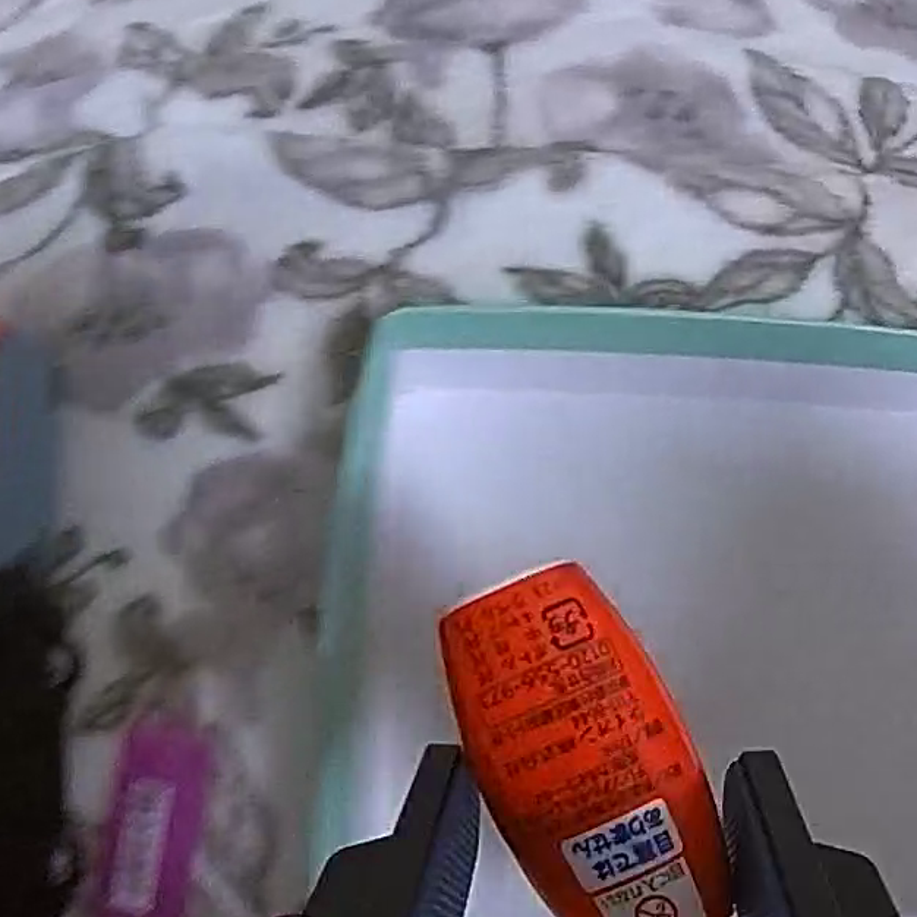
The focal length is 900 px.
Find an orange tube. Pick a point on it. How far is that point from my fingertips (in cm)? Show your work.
Where the fingertips would meet: pixel (588, 769), depth ~ 13.1 cm
Orange tube: pixel (577, 749), depth ~ 10.9 cm
Forward = object depth - fingertip depth = 10.9 - 13.1 = -2.2 cm
Right of the fingertips ~ -0.1 cm
Down from the fingertips ~ -0.8 cm
Total distance = sqrt(forward**2 + right**2 + down**2) = sqrt((-2.2)**2 + (-0.1)**2 + (-0.8)**2) = 2.3 cm
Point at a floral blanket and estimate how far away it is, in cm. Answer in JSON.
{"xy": [204, 109], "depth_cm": 23.3}
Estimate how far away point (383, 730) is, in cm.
17.7
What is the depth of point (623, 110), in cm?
24.7
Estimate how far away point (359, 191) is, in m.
0.226
